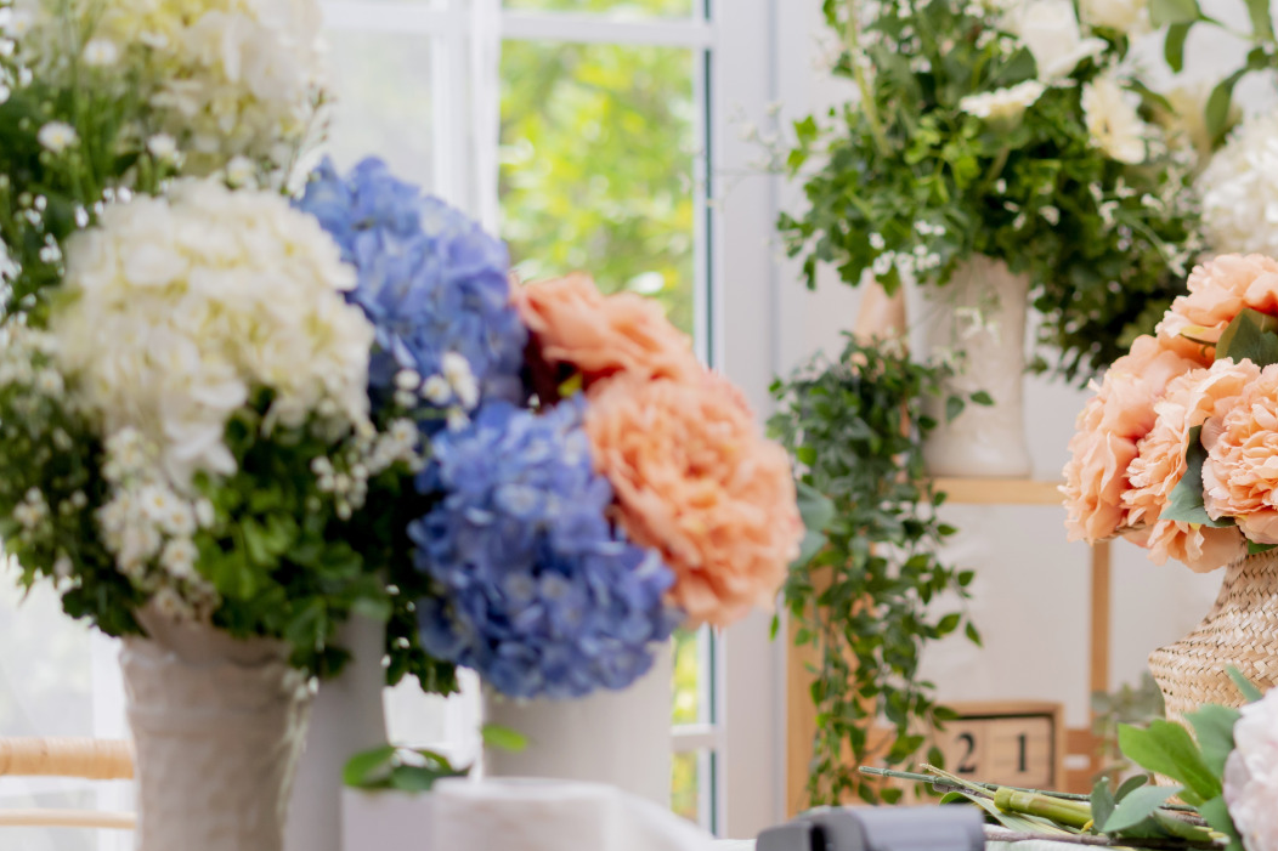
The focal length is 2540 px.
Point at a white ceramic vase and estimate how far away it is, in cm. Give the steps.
Pixel: (979, 363)
Edges: (970, 259), (984, 475)
Span in the image = √((984 - 970)² + (475 - 259)²) = 216 px
Actual span ≈ 18.9 cm
Depth = focal length · actual span / span in the image = 2540 · 18.9 / 216 = 222.2 cm
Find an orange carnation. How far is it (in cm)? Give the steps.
Pixel: (699, 489)
Edges: (634, 383), (764, 603)
Span in the image = √((764 - 634)² + (603 - 383)²) = 256 px
Actual span ≈ 11.4 cm
Depth = focal length · actual span / span in the image = 2540 · 11.4 / 256 = 113.1 cm
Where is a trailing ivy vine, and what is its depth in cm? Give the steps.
Pixel: (870, 560)
Edges: (860, 340), (874, 803)
Span in the image = √((874 - 860)² + (803 - 340)²) = 463 px
Actual span ≈ 39.5 cm
Depth = focal length · actual span / span in the image = 2540 · 39.5 / 463 = 216.7 cm
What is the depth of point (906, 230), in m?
2.091
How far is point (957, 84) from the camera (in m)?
2.114
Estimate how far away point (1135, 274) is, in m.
2.176
